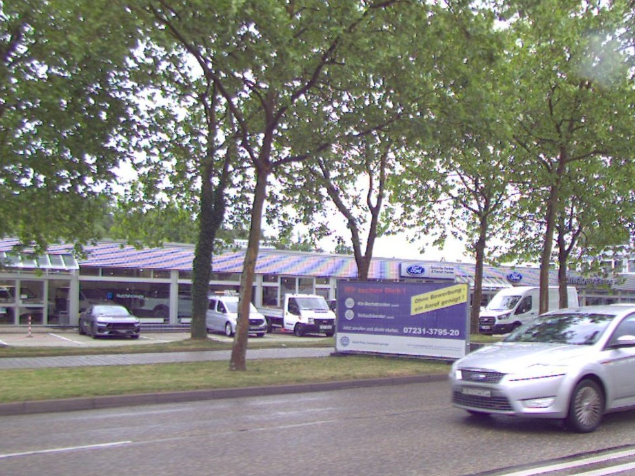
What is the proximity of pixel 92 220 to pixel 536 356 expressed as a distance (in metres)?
16.3

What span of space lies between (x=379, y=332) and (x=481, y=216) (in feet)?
37.9

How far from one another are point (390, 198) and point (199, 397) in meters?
16.9

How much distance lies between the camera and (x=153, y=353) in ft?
50.5

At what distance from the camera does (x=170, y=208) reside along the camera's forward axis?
21123 millimetres

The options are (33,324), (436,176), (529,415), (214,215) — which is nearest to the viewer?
(529,415)

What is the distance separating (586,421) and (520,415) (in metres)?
0.79

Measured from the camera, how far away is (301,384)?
39.1 feet

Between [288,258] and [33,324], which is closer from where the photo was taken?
[33,324]

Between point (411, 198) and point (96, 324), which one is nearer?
point (96, 324)

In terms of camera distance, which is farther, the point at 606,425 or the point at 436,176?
the point at 436,176

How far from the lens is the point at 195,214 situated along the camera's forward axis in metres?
22.0

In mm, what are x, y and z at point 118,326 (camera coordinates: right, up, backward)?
(-8044, -3442, -25519)

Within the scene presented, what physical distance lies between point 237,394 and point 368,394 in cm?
223

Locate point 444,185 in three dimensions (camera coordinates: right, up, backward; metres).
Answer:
(5.58, 2.20, -28.07)

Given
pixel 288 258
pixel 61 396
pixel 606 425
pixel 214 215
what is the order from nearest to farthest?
pixel 606 425, pixel 61 396, pixel 214 215, pixel 288 258

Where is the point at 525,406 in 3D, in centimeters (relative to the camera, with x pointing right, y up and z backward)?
(296, -229, -885)

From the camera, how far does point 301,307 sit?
30331mm

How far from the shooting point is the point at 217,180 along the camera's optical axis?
2300 centimetres

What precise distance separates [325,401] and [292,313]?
69.7 feet

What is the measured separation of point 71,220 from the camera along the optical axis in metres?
18.6

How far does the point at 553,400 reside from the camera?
773 centimetres

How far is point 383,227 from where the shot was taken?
92.0 feet
